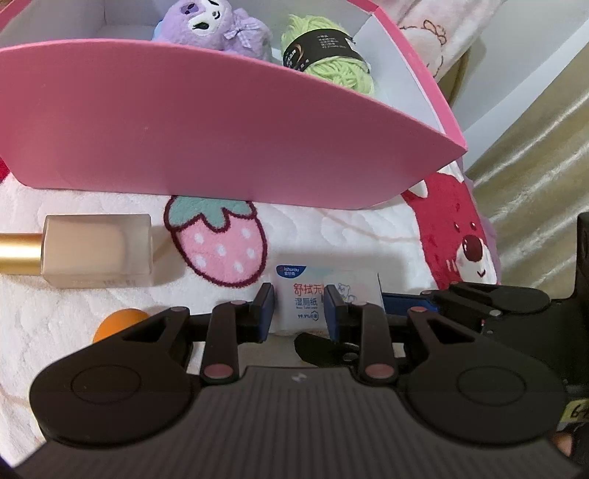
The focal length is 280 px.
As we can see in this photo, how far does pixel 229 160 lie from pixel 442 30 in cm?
34.5

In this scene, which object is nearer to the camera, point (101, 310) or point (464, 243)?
point (101, 310)

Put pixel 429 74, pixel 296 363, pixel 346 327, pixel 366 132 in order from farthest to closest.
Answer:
pixel 429 74 → pixel 296 363 → pixel 366 132 → pixel 346 327

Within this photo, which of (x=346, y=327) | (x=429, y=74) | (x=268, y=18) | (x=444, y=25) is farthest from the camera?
(x=444, y=25)

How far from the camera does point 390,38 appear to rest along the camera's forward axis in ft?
0.690

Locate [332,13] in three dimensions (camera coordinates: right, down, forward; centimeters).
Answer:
(3.7, -22.5, 22.5)

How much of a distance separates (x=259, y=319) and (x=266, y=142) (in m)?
0.081

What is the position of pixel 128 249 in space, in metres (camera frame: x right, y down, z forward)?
(-0.085, 0.011, 0.120)

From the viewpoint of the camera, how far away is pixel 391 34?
0.208 meters

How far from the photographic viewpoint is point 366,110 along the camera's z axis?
0.370 feet

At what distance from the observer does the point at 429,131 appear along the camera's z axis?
0.427ft

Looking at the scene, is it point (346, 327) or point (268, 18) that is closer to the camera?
point (346, 327)

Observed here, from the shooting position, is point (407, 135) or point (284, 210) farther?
point (284, 210)

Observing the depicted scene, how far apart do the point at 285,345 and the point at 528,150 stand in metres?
0.655

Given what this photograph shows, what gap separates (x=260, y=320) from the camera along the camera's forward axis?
0.346 ft

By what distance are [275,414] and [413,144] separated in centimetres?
14.6

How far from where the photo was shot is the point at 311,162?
15.1 cm

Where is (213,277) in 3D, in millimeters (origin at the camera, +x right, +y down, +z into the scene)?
(-50, 30, 158)

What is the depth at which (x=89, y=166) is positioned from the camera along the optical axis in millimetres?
114

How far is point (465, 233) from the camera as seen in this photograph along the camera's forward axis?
300 millimetres

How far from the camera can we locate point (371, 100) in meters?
0.107

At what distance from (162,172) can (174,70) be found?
0.234 ft

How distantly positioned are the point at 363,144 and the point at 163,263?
0.132 m
